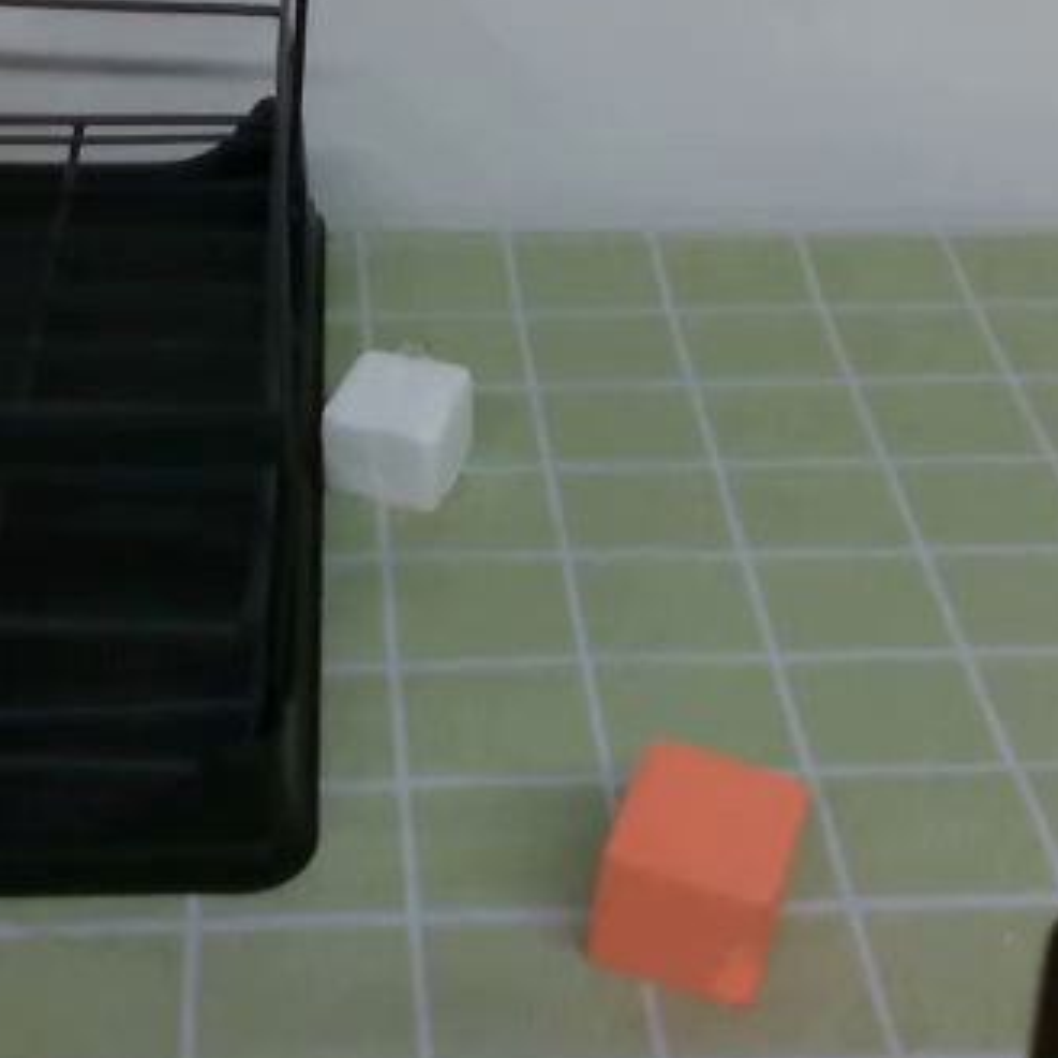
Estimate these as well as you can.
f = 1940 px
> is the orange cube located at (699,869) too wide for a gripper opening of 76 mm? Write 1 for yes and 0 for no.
0
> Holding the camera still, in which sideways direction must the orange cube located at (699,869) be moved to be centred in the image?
left
